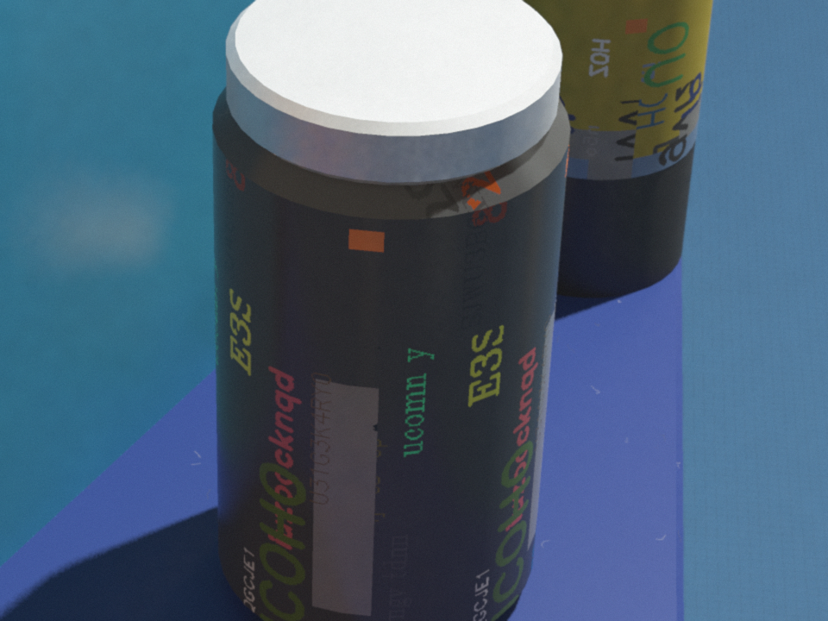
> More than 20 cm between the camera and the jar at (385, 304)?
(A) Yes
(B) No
(A) Yes
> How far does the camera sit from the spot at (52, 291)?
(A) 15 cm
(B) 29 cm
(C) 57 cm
(C) 57 cm
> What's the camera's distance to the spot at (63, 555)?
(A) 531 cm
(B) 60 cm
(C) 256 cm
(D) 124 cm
(B) 60 cm
